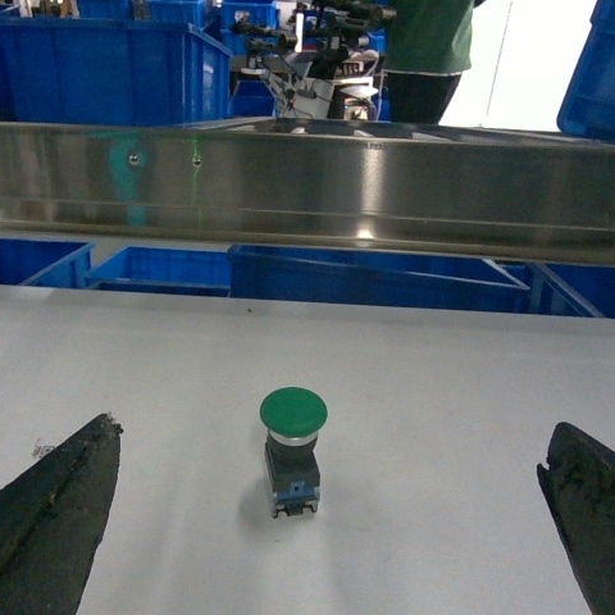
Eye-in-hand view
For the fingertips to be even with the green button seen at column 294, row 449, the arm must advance 13.7 cm.
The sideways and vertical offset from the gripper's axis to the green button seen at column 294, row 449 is 0.6 cm left and 13.8 cm down.
